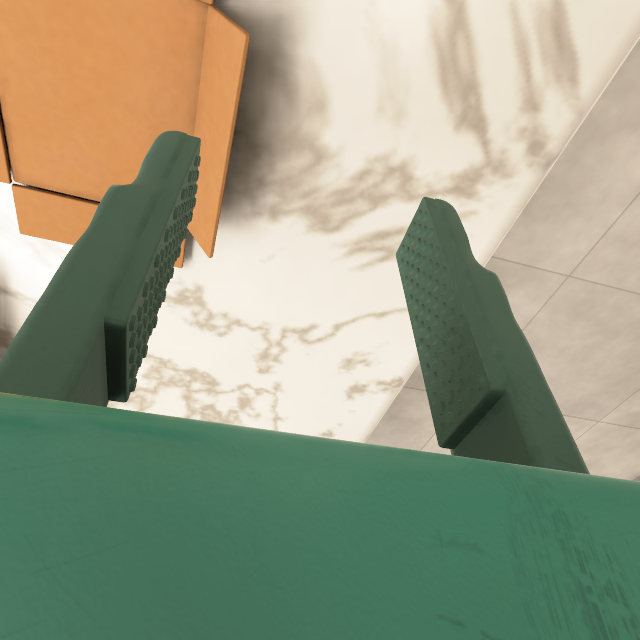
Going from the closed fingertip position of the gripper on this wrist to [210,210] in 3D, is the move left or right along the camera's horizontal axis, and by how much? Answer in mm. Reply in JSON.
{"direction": "left", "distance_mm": 57}

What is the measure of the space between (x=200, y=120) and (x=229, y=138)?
30 millimetres

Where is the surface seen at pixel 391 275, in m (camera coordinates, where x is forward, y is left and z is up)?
(0.329, -0.051, 0.032)

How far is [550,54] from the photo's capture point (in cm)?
23.2

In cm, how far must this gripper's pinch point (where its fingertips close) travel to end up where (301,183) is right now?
14.4

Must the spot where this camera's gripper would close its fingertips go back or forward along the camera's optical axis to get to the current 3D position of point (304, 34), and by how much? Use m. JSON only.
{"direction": "forward", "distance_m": 0.083}

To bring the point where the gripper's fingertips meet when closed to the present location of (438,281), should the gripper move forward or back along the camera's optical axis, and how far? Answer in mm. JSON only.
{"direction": "back", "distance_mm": 27}

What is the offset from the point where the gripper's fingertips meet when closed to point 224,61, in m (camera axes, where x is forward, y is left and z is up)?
(0.069, 0.040, 0.077)

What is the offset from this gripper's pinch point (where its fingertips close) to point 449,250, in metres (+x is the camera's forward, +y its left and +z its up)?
(-0.025, -0.036, -0.022)

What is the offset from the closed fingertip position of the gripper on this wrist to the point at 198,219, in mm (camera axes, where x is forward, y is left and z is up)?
(130, 67, 19)

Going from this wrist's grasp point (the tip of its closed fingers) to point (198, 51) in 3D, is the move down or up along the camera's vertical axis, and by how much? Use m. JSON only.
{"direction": "up", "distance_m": 0.090}

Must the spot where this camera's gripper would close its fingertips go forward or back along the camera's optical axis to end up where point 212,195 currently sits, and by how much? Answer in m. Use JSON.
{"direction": "forward", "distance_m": 0.109}

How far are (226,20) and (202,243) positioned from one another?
115mm

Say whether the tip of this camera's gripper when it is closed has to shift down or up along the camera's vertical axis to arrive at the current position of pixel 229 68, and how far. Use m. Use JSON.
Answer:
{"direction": "up", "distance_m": 0.073}

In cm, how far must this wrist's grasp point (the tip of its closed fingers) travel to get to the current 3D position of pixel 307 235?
16.4

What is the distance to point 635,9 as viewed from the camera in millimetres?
219

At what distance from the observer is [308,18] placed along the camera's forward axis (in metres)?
0.220

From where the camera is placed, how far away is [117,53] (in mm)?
224

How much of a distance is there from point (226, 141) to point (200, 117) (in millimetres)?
28

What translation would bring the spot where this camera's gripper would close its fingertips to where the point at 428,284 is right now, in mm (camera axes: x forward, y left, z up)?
(-22, -31, -31)
